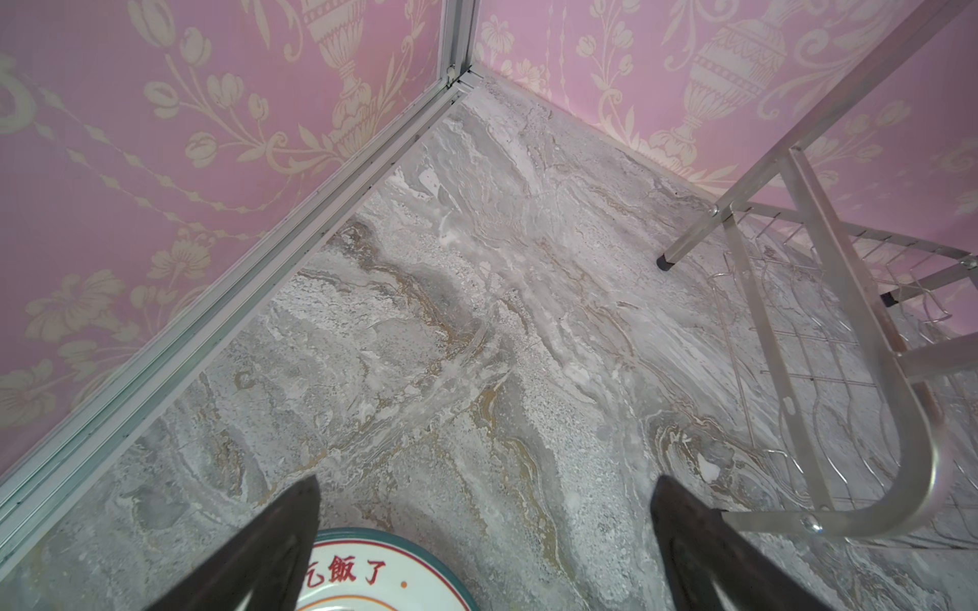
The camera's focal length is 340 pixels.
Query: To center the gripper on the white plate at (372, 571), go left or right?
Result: left
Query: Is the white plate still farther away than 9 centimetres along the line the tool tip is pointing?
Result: no
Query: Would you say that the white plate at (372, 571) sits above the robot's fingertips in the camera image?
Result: no
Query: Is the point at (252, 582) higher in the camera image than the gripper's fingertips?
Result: no
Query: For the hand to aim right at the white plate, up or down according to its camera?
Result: down
